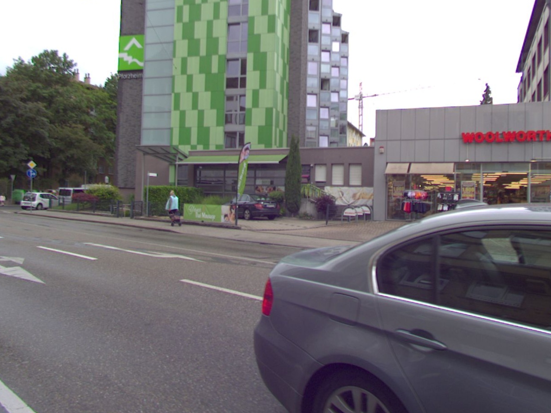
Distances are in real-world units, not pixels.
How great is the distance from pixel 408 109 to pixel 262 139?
12.1 m

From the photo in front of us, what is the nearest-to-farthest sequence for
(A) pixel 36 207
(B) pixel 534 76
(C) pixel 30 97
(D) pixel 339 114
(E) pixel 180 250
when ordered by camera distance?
1. (E) pixel 180 250
2. (B) pixel 534 76
3. (A) pixel 36 207
4. (D) pixel 339 114
5. (C) pixel 30 97

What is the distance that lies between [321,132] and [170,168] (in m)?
14.9

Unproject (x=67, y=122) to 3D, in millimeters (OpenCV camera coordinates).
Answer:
(-29910, -11771, 65582)

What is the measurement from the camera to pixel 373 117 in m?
22.8

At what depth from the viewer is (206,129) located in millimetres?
33212

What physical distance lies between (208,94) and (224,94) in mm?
1245

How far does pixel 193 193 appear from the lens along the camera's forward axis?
2958 cm

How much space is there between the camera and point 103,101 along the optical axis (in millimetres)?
68609

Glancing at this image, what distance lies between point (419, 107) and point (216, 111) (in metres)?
15.9

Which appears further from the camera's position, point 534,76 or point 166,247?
point 534,76

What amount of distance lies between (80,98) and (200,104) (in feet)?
124

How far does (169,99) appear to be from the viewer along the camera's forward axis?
34.5 metres

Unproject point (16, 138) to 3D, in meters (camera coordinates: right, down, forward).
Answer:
(-27.90, -7.22, 49.38)

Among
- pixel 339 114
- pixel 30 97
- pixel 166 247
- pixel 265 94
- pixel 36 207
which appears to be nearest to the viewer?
pixel 166 247

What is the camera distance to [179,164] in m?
29.4

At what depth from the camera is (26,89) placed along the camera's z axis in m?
51.2

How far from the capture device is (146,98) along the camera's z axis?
35.0 metres

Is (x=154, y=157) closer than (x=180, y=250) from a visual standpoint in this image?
No

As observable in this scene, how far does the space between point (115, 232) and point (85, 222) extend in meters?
7.83

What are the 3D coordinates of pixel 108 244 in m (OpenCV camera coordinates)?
(-4.71, 1.03, 13.04)

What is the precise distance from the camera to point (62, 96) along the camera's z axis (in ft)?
195

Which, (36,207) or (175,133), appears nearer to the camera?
(175,133)
